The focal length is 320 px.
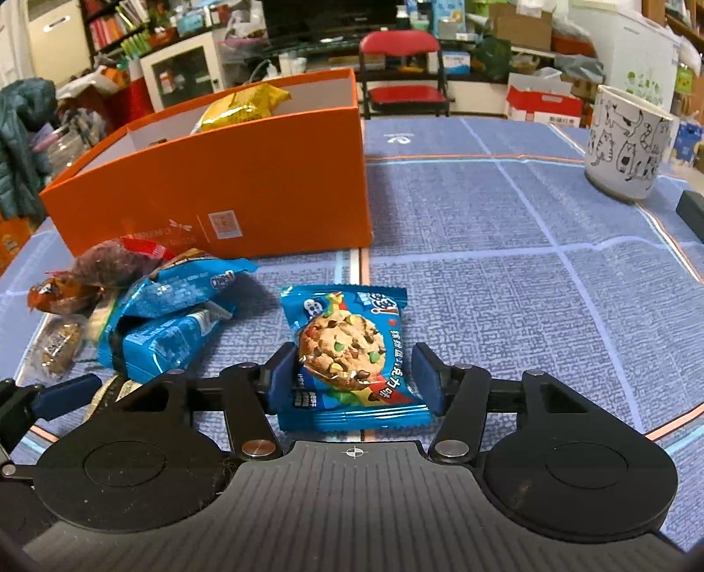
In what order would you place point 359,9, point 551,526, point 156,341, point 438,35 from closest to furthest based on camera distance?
point 551,526
point 156,341
point 438,35
point 359,9

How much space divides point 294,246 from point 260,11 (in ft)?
6.005

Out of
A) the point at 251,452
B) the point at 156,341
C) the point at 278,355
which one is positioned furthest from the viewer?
the point at 156,341

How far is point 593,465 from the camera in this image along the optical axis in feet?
0.140

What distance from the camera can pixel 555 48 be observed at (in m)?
1.105

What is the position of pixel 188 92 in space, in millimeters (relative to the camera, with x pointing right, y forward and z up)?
(-944, 1428, 1012)

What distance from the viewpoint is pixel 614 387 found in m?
0.135

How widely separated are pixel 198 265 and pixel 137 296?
41mm

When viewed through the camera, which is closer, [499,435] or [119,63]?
[499,435]

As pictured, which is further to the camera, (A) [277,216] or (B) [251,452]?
(A) [277,216]

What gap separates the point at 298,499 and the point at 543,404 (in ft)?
0.197

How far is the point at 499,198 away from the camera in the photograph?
0.271m

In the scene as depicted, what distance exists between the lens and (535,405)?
0.222ft

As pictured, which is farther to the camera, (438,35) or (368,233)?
(438,35)

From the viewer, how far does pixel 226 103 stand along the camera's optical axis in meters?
0.221

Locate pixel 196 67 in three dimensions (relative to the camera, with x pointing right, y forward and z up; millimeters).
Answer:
(-860, 1324, 1097)

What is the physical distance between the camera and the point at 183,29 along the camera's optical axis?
111.9 centimetres

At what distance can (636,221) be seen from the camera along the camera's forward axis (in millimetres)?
237

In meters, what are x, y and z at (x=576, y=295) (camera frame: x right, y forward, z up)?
(0.145, 0.185, -0.014)

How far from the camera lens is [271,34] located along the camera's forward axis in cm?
134.4

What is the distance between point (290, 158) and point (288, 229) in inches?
2.11

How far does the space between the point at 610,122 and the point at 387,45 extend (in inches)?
42.48

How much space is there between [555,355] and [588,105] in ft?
5.271
